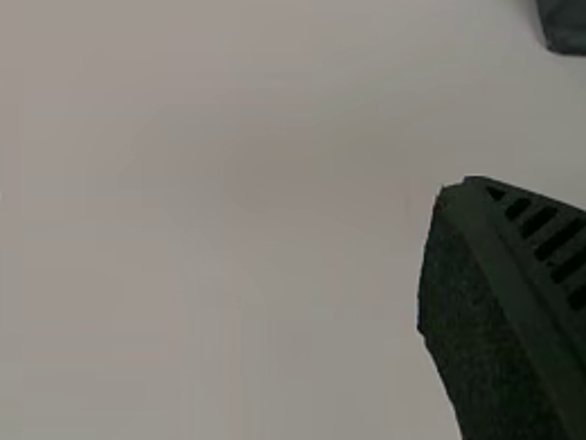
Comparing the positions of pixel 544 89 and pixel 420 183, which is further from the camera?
pixel 544 89

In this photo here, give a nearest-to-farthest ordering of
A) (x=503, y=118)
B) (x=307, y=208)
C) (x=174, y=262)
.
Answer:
(x=174, y=262)
(x=307, y=208)
(x=503, y=118)

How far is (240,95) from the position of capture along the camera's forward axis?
1.690 feet

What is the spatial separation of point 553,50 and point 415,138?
133mm

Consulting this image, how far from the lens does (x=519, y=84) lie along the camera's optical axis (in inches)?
22.84

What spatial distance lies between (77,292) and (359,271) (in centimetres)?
15.2

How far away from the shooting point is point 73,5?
50.8 cm

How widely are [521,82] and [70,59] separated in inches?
11.31

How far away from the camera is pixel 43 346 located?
422 mm

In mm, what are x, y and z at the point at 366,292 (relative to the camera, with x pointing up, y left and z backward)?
(-37, -38, -487)

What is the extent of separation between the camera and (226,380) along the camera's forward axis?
0.443 m

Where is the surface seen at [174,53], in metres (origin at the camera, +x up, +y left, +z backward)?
(0.099, 0.070, -0.514)

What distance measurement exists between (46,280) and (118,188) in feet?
0.214

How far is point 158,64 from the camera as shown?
508 mm

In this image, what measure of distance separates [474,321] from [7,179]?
1.273 ft

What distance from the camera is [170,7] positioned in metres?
0.528

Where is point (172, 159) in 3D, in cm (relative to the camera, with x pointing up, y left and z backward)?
(3.4, 6.7, -48.5)

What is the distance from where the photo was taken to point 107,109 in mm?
486

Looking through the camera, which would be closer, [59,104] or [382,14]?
[59,104]

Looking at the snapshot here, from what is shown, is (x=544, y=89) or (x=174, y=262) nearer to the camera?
(x=174, y=262)

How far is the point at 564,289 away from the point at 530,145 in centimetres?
48.4

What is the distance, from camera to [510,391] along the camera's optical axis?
3.72 inches

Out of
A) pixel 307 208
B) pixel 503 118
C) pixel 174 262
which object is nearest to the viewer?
pixel 174 262
